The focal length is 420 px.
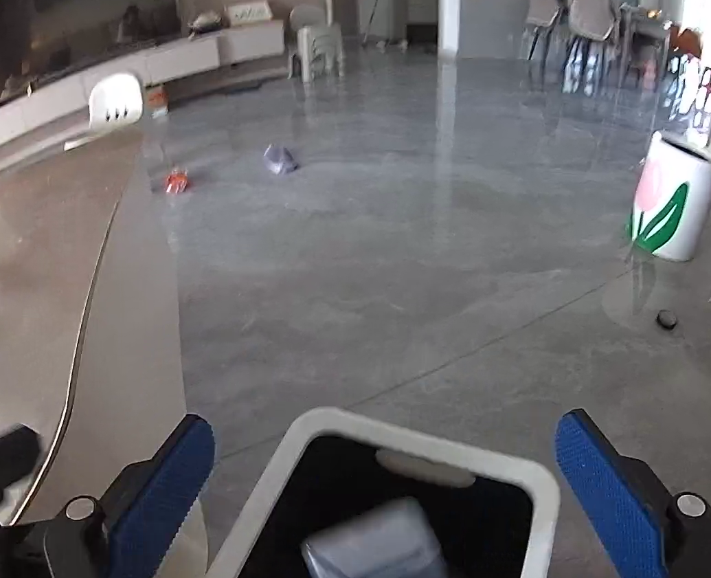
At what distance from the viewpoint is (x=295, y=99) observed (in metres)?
2.131

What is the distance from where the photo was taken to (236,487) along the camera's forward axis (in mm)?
523

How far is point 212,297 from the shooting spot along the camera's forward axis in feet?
2.797

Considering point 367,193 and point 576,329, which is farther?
point 367,193

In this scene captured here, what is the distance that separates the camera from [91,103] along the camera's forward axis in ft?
4.143

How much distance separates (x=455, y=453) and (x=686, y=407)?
0.560 m

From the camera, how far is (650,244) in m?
0.879

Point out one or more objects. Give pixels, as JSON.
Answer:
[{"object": "translucent plastic container", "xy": [375, 559]}]

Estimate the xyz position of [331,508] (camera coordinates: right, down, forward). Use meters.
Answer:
(-0.023, 0.183, 0.321)

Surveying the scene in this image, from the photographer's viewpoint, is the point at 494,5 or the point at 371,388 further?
the point at 494,5

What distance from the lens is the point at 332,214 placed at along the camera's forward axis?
108.7cm

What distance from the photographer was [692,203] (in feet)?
2.467

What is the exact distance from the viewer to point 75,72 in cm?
186.7

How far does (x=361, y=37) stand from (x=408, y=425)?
434.9 centimetres

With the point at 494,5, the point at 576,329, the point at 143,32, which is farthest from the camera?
the point at 494,5

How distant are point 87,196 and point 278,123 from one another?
5.142ft

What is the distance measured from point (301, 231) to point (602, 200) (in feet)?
2.952

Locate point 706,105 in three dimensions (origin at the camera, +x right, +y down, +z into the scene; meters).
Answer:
(3.341, -1.846, 2.721)
